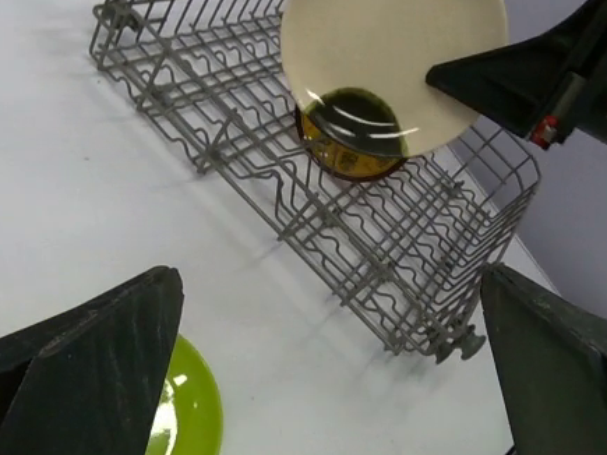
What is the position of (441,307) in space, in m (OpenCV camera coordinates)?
(0.154, 0.089, 0.598)

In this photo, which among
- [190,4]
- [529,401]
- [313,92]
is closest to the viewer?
[529,401]

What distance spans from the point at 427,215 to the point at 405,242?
0.071m

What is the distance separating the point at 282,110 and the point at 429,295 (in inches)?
10.87

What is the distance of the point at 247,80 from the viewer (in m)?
0.653

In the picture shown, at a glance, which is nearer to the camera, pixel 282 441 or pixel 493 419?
pixel 282 441

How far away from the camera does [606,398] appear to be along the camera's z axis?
0.076m

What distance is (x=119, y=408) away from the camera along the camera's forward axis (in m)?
0.116

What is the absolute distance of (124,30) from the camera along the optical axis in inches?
23.33

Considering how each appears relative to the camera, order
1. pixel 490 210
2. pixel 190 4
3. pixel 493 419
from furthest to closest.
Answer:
1. pixel 490 210
2. pixel 190 4
3. pixel 493 419

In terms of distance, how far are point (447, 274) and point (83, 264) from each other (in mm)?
400

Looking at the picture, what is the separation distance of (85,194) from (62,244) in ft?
0.171

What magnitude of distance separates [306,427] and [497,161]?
576 millimetres

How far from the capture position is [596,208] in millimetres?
752

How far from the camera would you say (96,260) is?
0.429 metres

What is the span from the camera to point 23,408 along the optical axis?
8.4 centimetres

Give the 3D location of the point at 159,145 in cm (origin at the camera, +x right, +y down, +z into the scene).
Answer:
(-13.4, -7.7, 52.5)

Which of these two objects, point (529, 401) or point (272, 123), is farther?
point (272, 123)

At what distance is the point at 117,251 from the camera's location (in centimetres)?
44.2

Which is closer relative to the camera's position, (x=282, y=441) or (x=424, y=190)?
(x=282, y=441)

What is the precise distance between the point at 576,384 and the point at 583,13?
29.7 cm

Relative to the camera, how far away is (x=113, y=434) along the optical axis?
11.3cm

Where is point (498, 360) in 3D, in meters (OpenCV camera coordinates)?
(0.049, 0.033, 0.133)
